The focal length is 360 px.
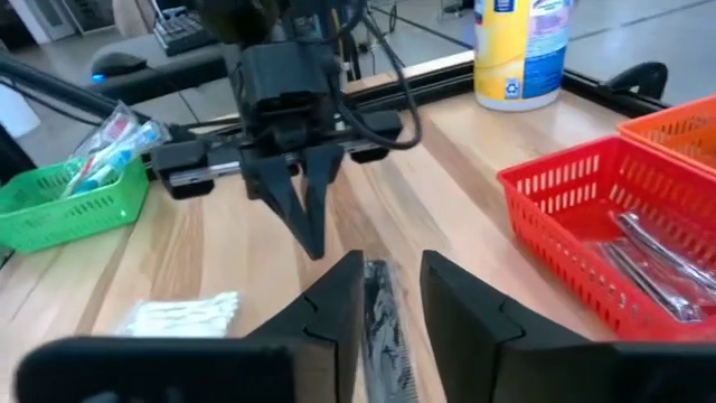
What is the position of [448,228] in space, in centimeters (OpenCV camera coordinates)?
(8.0, 2.3, 32.4)

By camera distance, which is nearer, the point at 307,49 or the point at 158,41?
the point at 307,49

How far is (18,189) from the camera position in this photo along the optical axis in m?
0.44

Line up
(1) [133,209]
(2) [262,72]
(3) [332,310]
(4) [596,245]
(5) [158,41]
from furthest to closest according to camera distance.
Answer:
(5) [158,41] → (1) [133,209] → (4) [596,245] → (2) [262,72] → (3) [332,310]

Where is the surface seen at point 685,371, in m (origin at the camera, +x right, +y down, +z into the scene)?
(0.032, 0.016, 0.035)

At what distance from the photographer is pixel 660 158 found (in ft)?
0.86

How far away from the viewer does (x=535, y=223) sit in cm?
25.4

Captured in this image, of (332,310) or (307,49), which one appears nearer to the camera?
(332,310)

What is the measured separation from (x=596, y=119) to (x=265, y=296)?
1.368 feet

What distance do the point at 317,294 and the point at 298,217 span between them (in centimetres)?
18.3

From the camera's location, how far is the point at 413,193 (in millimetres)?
375

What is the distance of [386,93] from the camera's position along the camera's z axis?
57.4 cm

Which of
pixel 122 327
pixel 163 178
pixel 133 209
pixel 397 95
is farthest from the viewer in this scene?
pixel 397 95

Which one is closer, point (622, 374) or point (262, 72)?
point (622, 374)

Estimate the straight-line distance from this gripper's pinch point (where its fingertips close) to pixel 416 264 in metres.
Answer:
0.20

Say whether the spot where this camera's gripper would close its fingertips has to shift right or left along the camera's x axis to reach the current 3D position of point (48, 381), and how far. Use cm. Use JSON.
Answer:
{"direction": "left", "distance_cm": 4.2}

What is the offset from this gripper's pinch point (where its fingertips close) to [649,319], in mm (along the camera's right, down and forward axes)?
(140, 42, 77)

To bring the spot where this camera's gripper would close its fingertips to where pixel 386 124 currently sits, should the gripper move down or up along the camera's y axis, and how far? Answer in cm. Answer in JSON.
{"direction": "up", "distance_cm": 7.8}

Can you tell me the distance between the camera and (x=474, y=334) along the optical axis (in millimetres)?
67

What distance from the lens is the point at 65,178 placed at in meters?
0.46

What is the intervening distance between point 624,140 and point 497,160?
0.12m

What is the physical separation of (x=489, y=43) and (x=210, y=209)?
1.270 ft

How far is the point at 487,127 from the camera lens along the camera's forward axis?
45.4cm

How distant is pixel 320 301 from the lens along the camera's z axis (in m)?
0.07

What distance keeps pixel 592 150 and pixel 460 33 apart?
4077mm

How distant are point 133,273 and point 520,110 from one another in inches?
18.99

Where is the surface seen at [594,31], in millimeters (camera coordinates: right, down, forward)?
(2082, -1506, 3168)
